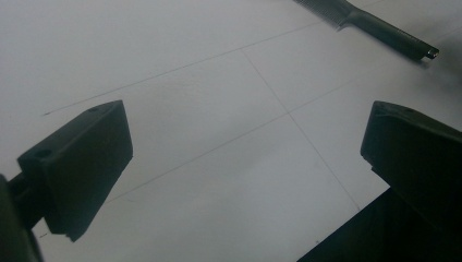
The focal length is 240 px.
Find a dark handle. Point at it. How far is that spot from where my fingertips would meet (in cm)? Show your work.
Where the fingertips would meet: at (241, 120), depth ≈ 10.8 cm
Dark handle: at (410, 46), depth ≈ 29.0 cm
Ahead = object depth − fingertip depth = 29.0 − 10.8 = 18.2 cm
Right of the fingertips ≈ 21.7 cm
Down from the fingertips ≈ -10.0 cm
Total distance = √(ahead² + right² + down²) = √(18.2² + 21.7² + (-10.0)²) = 30.0 cm
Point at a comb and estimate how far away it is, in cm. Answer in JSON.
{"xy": [340, 13], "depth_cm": 30.9}
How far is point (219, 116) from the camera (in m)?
0.222
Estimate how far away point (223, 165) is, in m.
0.201
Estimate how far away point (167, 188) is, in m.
0.185
